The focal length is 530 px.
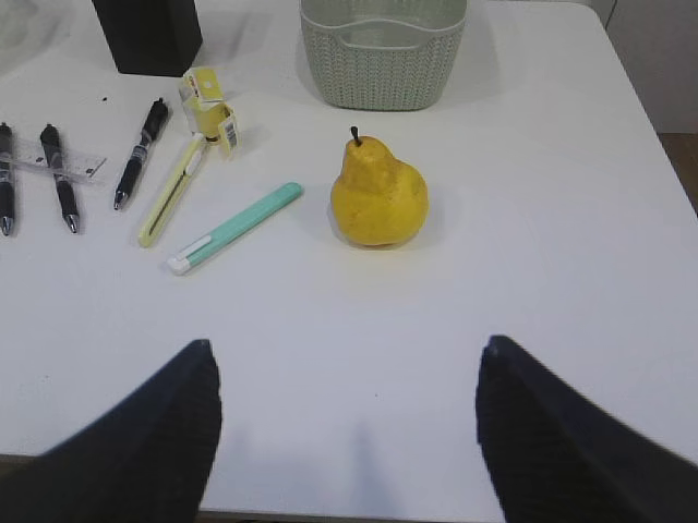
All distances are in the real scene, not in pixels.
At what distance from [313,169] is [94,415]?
0.257m

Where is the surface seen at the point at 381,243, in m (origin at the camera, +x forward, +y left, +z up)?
(0.407, -0.023, -0.002)

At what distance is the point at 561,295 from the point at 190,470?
34.7 centimetres

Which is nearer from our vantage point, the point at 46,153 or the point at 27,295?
the point at 27,295

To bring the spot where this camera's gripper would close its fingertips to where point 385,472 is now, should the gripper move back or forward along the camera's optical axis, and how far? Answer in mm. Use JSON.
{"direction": "forward", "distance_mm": 196}

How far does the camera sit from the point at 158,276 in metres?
0.404

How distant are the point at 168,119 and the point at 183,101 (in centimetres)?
3.6

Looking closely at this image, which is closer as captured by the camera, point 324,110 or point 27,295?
point 27,295

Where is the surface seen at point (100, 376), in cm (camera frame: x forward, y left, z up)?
(35.4, 16.4, -8.9)

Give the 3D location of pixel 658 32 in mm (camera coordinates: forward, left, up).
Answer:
(1156, -658, 447)

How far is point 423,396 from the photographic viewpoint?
0.346 m

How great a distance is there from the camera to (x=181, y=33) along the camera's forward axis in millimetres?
544

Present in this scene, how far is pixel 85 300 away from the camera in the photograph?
0.391 meters

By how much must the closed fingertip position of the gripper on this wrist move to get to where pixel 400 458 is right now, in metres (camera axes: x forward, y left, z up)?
(0.200, -0.031, -0.105)

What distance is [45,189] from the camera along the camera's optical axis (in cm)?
46.1

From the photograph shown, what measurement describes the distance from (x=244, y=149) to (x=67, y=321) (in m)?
0.209

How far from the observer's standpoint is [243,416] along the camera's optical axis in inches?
13.28

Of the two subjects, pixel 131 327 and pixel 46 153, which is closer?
pixel 131 327

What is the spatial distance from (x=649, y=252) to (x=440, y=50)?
0.785 feet

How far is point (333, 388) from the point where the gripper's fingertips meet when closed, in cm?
23.9

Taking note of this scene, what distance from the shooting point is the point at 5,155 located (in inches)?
18.73

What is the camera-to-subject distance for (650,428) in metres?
0.332

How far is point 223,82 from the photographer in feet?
1.842

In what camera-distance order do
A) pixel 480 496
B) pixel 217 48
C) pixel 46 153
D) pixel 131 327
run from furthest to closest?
pixel 217 48 → pixel 46 153 → pixel 131 327 → pixel 480 496

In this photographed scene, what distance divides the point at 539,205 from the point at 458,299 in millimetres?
122

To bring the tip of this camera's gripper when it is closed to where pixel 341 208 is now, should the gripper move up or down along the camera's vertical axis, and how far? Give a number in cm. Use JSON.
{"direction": "up", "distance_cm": 4.9}

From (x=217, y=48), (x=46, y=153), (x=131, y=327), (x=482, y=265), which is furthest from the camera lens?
(x=217, y=48)
